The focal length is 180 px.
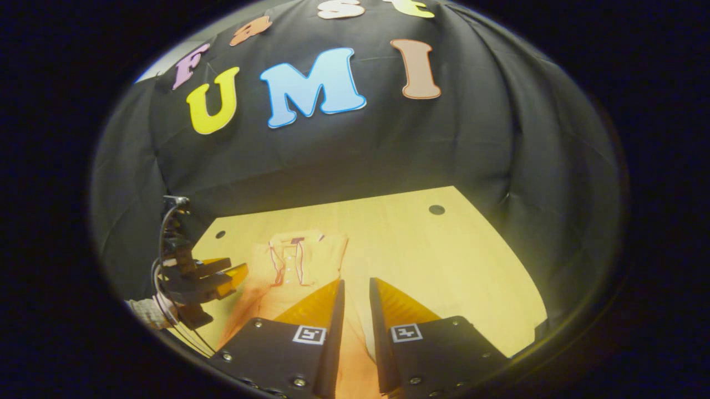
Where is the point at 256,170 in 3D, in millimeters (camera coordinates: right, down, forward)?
(-435, -164, 684)

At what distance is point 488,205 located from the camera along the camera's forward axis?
66.1cm

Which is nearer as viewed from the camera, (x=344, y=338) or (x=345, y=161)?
(x=344, y=338)

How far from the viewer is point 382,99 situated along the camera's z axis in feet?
1.751

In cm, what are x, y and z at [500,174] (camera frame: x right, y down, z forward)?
(62.7, -14.3, 57.6)

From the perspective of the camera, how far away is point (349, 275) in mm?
396

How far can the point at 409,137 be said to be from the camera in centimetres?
60.6

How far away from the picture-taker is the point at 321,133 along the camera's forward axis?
61.1 centimetres

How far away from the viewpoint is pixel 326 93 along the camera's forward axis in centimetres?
52.6

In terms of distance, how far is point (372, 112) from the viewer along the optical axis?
56.5cm

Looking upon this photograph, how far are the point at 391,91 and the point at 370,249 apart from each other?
60.2 cm

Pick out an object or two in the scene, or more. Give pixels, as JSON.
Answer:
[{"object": "checked sleeve", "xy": [145, 311]}]

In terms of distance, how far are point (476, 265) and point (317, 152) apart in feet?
2.184

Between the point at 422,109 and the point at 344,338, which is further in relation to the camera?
the point at 422,109

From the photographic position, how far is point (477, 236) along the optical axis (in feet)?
1.345

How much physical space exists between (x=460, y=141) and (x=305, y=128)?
0.603 m

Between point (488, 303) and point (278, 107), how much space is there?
93.1 cm

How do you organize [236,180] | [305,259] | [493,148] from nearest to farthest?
[305,259] → [493,148] → [236,180]
